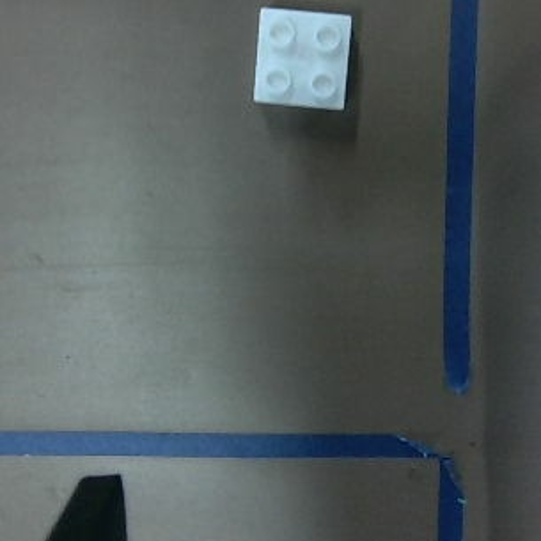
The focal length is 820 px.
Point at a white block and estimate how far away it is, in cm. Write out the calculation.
Position in the image: (302, 47)
Endpoints: (298, 104), (306, 11)
Apparent size = √((306 - 298)² + (104 - 11)²) = 93 px
Actual size ≈ 3.3 cm
Distance = focal length × actual size / apparent size = 820 × 3.3 / 93 = 29.1 cm
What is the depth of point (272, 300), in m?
0.321
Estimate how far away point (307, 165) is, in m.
0.313
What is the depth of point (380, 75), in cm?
30.8
